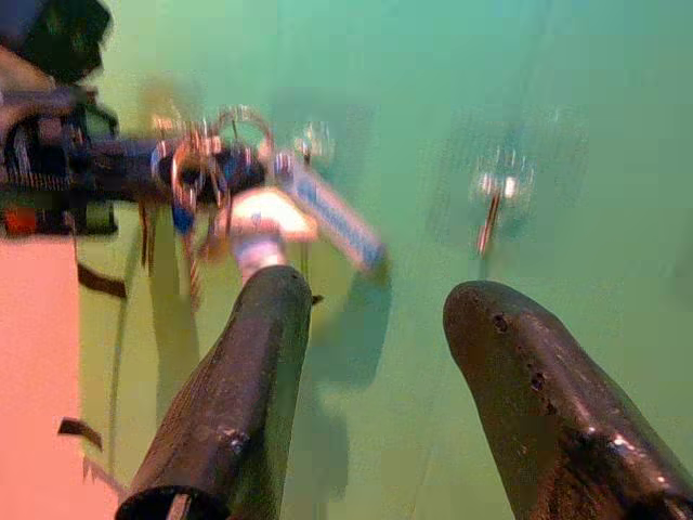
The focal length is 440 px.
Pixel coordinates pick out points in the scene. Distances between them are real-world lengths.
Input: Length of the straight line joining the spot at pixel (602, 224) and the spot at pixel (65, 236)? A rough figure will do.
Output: 20 cm.
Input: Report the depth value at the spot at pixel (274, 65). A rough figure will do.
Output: 20 cm.
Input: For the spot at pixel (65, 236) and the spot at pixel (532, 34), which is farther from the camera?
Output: The spot at pixel (65, 236).
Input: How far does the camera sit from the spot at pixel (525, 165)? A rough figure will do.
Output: 16 cm.
